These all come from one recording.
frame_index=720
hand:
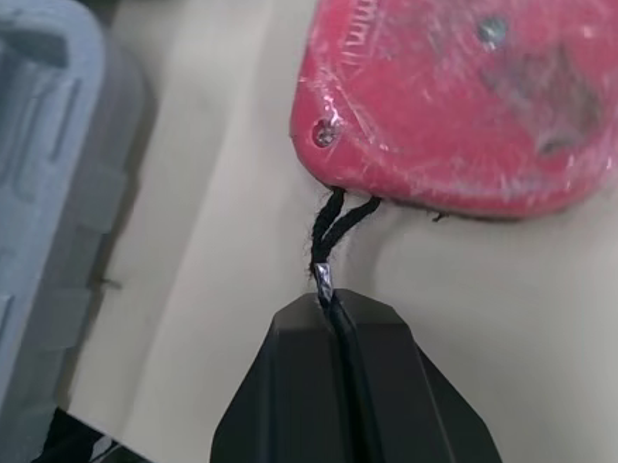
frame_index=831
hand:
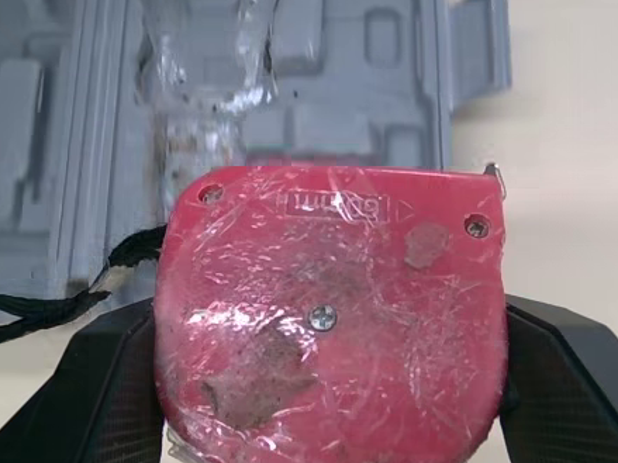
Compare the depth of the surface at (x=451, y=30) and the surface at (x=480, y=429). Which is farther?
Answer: The surface at (x=451, y=30)
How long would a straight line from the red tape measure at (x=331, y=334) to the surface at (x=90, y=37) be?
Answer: 175 mm
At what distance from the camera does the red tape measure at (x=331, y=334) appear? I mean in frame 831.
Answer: 85 mm
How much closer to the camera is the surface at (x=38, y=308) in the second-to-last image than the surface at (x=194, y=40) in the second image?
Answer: 118 mm
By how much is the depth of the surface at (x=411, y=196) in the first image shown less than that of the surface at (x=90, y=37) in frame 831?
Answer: 118 mm
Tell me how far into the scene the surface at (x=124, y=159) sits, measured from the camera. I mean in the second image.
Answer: 200 mm
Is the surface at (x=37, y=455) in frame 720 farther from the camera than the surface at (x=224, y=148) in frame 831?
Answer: No
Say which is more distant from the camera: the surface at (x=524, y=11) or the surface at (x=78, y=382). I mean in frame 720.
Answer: The surface at (x=78, y=382)
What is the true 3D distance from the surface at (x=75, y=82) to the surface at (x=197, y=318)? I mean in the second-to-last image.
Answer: 50 mm
